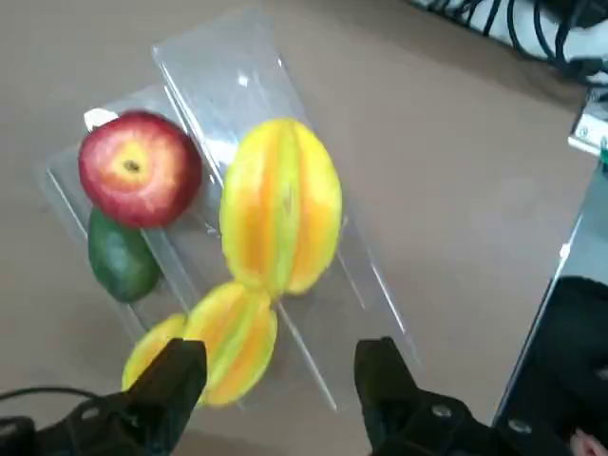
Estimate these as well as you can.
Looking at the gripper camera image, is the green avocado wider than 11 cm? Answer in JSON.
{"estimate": false}
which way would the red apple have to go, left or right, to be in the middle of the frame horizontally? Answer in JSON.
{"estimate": "right"}
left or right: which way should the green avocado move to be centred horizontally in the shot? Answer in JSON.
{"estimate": "right"}
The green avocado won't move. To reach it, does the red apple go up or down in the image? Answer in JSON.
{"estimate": "down"}
